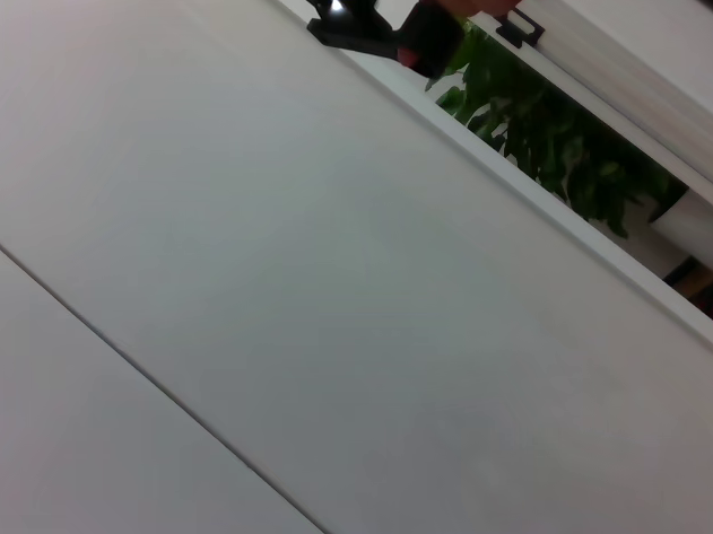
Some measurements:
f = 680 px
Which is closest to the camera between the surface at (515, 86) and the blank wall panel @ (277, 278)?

blank wall panel @ (277, 278)

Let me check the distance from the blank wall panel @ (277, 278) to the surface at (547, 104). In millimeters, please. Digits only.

3092

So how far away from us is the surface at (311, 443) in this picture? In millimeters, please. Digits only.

544

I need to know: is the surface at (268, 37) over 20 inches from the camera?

Yes.

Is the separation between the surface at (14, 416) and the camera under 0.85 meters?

Yes.

